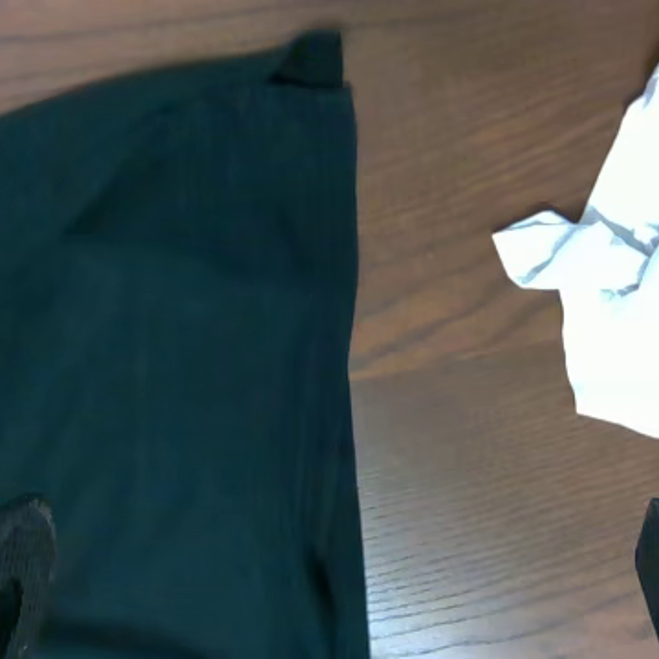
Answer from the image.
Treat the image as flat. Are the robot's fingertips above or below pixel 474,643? The robot's fingertips appear above pixel 474,643 in the image.
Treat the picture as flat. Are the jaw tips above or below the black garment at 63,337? In the picture, the jaw tips are below the black garment at 63,337.
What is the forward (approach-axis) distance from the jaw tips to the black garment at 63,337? 23.7 cm from the fingertips.
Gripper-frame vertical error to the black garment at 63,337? Shift 7.7 cm down.
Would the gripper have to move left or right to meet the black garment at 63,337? Should be left.
